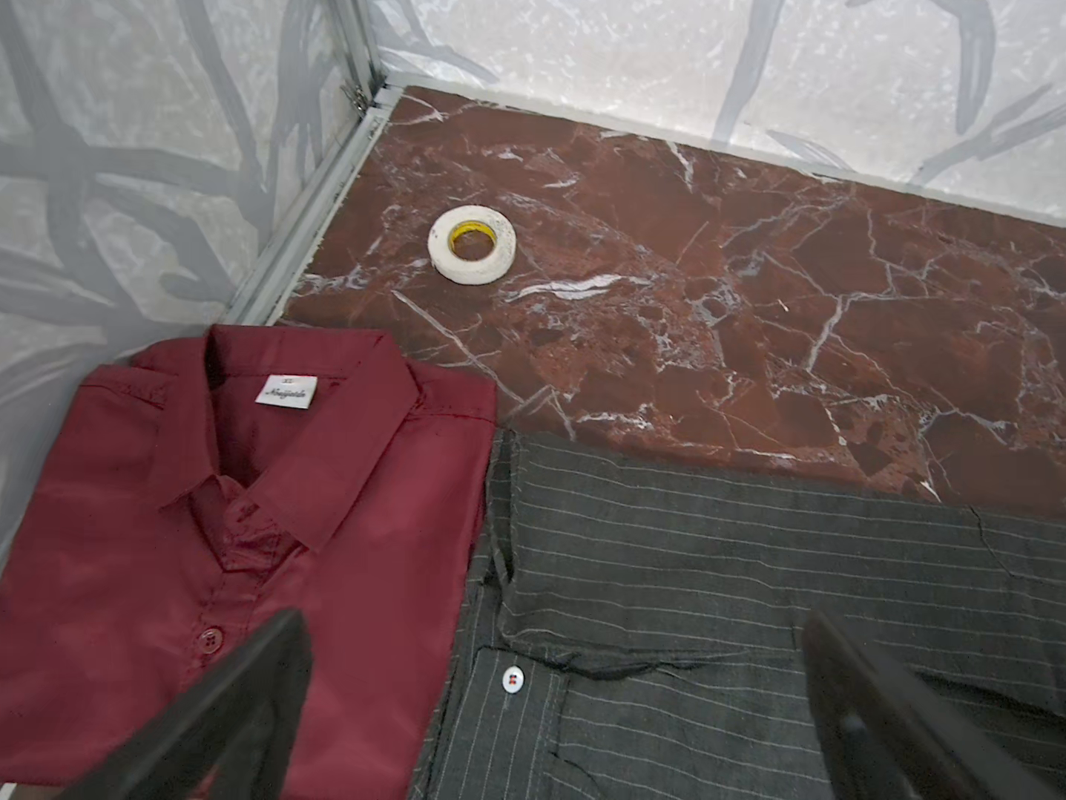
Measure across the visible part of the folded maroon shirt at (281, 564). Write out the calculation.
True span ≈ 26.3 cm
Edge pixels: (12, 545), (466, 578)
Apparent span = √((466 - 12)² + (578 - 545)²) = 455 px
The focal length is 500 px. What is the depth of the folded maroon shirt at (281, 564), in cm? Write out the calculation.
Depth = focal length × true span / apparent span = 500 × 26.3 / 455 = 28.9 cm
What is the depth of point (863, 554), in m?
0.327
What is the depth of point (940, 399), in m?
0.390
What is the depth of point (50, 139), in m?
0.291
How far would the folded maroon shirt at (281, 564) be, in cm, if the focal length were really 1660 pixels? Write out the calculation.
Depth = focal length × true span / apparent span = 1660 × 26.3 / 455 = 96.0 cm
